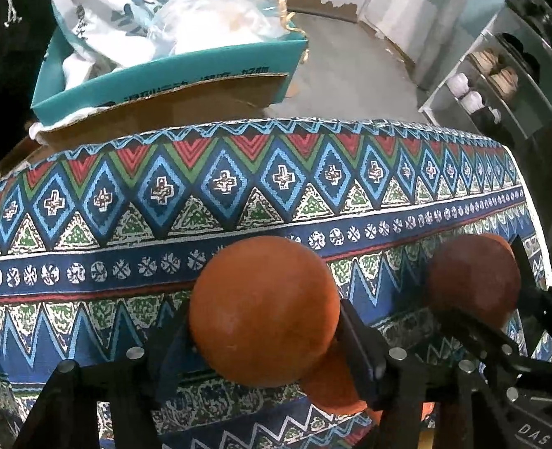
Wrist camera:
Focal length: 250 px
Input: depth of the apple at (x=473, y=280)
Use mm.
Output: Approximately 105 mm
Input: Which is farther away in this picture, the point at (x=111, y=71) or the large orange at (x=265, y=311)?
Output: The point at (x=111, y=71)
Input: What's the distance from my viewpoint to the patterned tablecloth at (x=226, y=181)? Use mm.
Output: Approximately 143 mm
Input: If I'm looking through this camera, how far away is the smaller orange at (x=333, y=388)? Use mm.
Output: Approximately 97 mm
